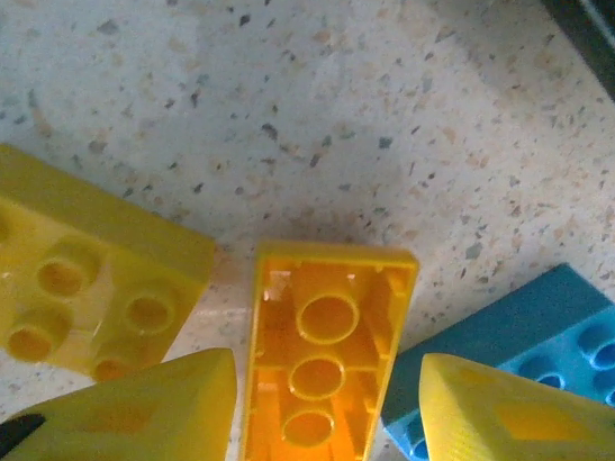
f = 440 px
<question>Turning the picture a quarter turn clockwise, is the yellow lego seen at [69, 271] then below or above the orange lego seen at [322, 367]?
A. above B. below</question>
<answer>A.</answer>
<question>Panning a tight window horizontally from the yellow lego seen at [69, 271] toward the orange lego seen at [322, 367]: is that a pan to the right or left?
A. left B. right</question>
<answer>B.</answer>
